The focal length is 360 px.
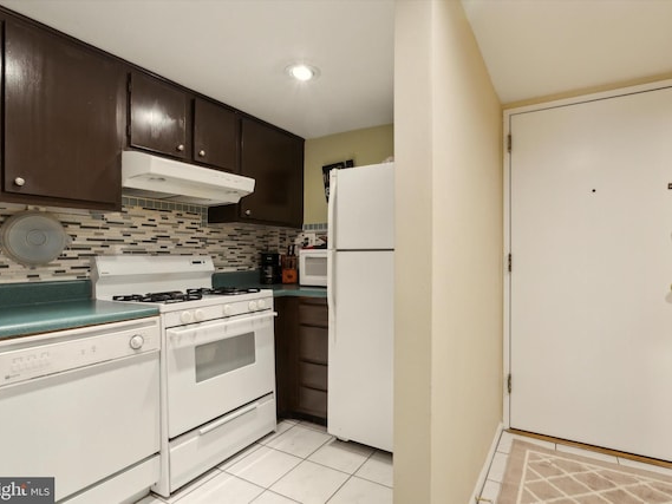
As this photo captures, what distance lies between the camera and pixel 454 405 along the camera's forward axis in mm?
1377

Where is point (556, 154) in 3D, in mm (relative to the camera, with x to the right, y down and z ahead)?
(1425, -631, 2264)

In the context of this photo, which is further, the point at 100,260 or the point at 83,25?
the point at 100,260

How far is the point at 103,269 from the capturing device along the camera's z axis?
2.10 m

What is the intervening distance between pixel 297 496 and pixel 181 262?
161cm

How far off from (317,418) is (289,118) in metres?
2.24

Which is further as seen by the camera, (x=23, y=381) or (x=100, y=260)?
(x=100, y=260)

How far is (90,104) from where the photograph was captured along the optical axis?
1848mm

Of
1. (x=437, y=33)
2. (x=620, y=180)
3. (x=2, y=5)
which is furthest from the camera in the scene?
(x=620, y=180)

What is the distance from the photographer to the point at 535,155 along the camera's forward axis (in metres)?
2.33

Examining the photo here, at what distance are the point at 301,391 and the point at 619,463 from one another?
6.44 ft

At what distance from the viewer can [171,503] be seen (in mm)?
1743

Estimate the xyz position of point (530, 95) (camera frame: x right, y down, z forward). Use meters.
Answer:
(1.28, -1.03, 2.30)

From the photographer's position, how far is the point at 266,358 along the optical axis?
7.84 feet

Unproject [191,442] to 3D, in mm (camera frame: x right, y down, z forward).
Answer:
(-739, 980, 1889)

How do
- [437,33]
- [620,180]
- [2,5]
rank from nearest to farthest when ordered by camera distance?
[437,33] < [2,5] < [620,180]

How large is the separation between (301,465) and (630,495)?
65.7 inches

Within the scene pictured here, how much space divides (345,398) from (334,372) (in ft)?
0.54

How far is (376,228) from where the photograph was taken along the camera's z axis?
6.80 feet

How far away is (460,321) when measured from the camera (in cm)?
146

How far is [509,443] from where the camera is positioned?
224cm

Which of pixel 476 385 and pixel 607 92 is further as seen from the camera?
pixel 607 92

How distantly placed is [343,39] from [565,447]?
106 inches
